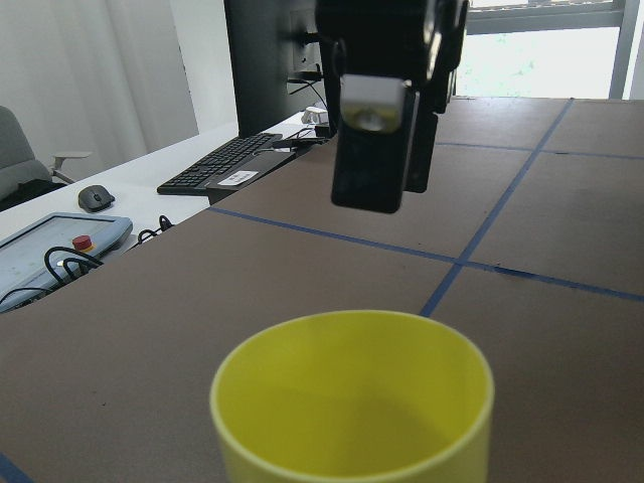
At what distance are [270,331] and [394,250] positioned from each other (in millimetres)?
412

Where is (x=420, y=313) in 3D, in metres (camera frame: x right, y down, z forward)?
(0.093, 0.067, 0.444)

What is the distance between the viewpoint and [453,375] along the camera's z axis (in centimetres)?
14.7

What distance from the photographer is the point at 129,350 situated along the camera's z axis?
0.439 m

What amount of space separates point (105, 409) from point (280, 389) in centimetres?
28.4

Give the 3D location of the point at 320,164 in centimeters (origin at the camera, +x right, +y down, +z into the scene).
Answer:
(-0.3, -14.5, 85.5)

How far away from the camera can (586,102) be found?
3.455ft

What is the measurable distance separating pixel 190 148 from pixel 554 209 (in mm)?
1036

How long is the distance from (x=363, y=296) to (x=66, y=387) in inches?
11.15

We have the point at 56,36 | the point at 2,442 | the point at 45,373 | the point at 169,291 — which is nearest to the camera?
the point at 2,442

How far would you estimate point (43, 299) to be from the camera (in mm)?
535

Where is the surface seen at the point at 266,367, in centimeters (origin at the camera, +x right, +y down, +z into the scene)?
(-1.9, 4.2, 15.6)

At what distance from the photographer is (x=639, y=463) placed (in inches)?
11.44

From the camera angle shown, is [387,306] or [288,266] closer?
[387,306]

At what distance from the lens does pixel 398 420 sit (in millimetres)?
159

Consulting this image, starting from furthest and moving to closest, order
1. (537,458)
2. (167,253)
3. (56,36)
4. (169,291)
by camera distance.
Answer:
(56,36)
(167,253)
(169,291)
(537,458)

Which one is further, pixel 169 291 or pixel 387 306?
pixel 169 291

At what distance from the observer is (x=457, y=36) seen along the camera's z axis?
0.631 ft

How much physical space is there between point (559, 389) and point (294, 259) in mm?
313

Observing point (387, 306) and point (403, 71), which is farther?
point (387, 306)

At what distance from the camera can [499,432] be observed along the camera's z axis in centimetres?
32.1

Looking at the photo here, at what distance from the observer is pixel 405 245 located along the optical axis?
56.3 centimetres

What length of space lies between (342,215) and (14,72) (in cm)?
197.7
